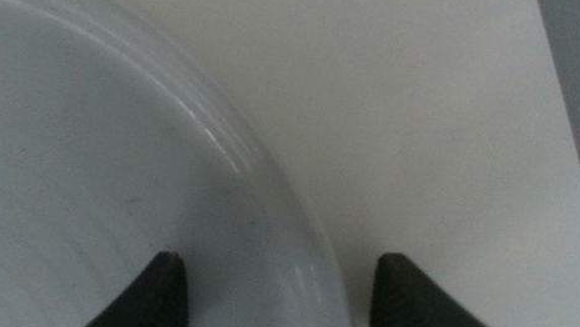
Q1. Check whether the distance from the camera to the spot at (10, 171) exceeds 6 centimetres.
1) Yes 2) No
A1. 1) Yes

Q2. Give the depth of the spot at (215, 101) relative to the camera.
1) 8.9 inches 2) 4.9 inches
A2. 2) 4.9 inches

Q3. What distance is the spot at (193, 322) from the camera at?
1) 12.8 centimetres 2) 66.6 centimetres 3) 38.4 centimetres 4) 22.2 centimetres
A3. 1) 12.8 centimetres

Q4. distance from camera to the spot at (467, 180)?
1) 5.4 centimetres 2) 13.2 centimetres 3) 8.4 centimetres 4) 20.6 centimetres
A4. 2) 13.2 centimetres

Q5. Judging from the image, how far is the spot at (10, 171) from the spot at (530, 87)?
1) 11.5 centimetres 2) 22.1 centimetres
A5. 1) 11.5 centimetres

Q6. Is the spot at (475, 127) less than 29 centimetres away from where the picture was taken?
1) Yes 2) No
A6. 1) Yes

